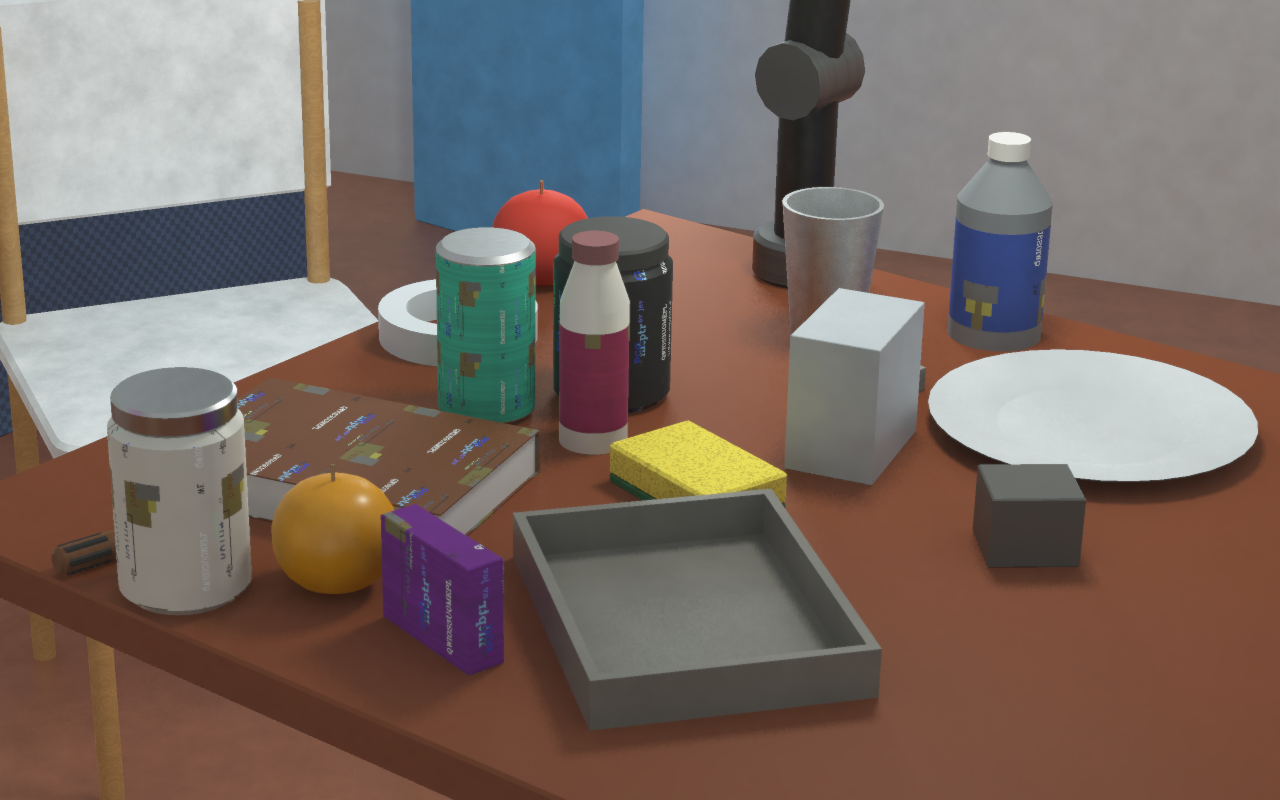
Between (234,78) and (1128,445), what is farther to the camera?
(234,78)

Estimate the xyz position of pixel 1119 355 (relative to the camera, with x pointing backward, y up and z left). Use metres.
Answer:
(-1.749, 0.032, -0.342)

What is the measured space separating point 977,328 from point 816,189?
155mm

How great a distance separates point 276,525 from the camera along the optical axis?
1408 millimetres

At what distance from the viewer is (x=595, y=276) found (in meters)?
1.57

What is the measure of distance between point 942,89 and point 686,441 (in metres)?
2.97

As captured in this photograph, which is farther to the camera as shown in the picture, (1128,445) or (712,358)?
(712,358)

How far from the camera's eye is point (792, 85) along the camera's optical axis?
1.84m

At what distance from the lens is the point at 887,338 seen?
1.56 meters

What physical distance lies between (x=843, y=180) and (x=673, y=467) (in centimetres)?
309.0

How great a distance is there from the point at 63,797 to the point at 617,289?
4.956 ft

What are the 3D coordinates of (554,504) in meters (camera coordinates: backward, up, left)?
(-1.543, -0.066, 0.054)

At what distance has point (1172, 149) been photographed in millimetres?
4323

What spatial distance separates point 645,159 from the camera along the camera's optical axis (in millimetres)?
4699

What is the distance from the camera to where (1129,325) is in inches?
167.59

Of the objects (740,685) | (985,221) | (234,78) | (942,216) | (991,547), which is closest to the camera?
(740,685)

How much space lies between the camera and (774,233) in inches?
75.27
